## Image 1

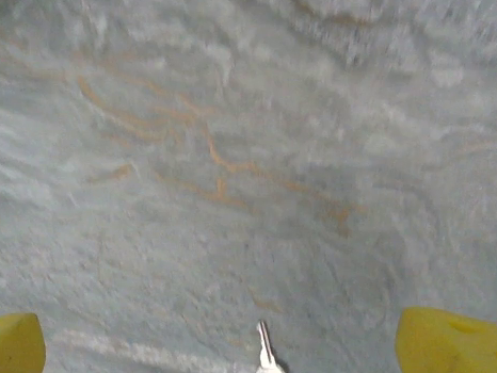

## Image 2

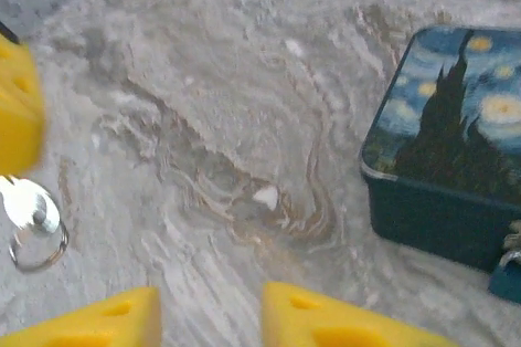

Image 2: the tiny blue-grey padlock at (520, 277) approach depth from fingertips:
10 cm
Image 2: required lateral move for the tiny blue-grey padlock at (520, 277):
Right
